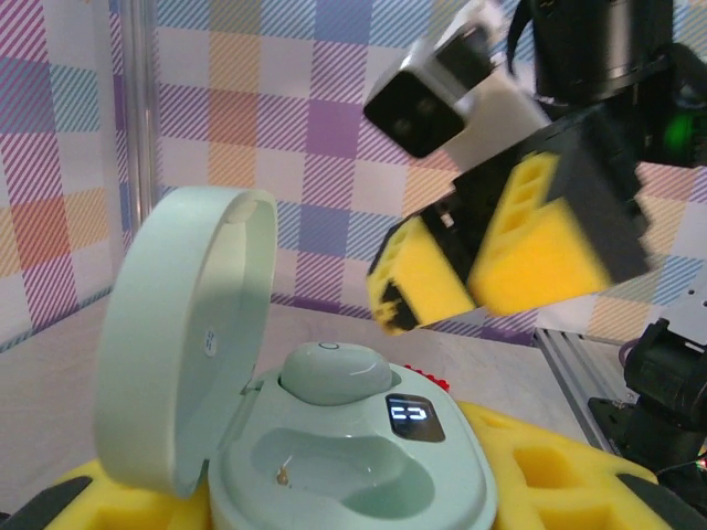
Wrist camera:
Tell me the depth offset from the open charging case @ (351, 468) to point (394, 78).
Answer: 13 centimeters
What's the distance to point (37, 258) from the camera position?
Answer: 60 centimeters
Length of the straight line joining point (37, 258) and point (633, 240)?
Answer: 69 centimeters
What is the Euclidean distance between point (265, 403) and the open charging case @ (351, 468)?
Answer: 2 centimeters
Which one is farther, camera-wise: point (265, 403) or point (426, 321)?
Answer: point (426, 321)
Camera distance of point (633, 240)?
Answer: 15 centimeters
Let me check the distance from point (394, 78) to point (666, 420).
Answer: 45 centimeters
